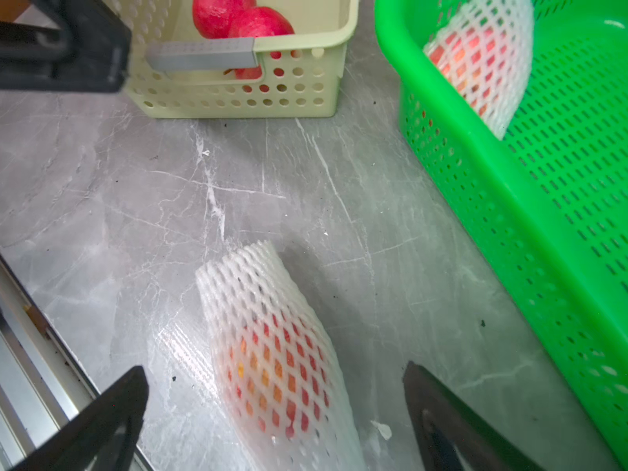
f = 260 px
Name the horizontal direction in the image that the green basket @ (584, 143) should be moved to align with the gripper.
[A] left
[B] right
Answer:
A
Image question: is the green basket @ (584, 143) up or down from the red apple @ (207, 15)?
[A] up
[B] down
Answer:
B
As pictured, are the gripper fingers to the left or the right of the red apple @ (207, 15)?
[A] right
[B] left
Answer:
A
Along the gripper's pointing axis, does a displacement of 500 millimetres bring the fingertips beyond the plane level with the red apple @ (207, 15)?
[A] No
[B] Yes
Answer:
B
